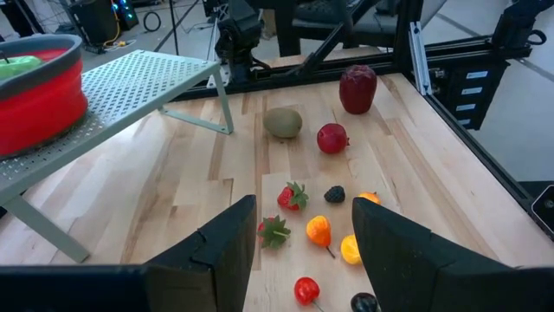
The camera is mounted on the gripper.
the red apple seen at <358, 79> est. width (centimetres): 6.3
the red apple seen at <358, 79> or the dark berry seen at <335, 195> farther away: red apple
